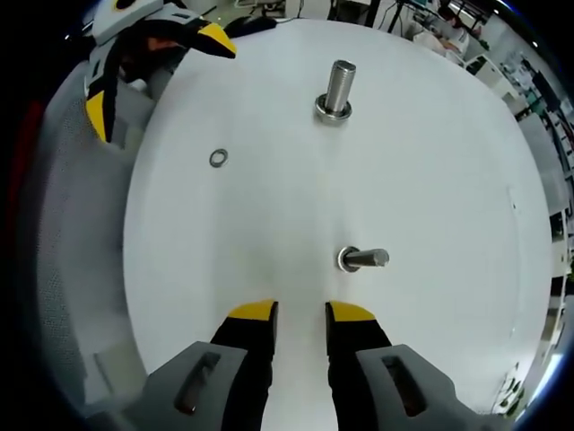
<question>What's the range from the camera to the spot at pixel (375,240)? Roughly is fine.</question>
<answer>15 centimetres</answer>
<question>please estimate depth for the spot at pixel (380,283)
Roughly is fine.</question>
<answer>14 centimetres</answer>
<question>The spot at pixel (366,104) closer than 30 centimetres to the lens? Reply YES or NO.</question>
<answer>YES</answer>
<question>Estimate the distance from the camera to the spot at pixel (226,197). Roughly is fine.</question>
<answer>15 centimetres</answer>
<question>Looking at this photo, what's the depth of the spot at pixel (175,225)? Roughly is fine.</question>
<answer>15 centimetres</answer>
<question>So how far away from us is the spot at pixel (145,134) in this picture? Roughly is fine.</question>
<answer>17 centimetres</answer>
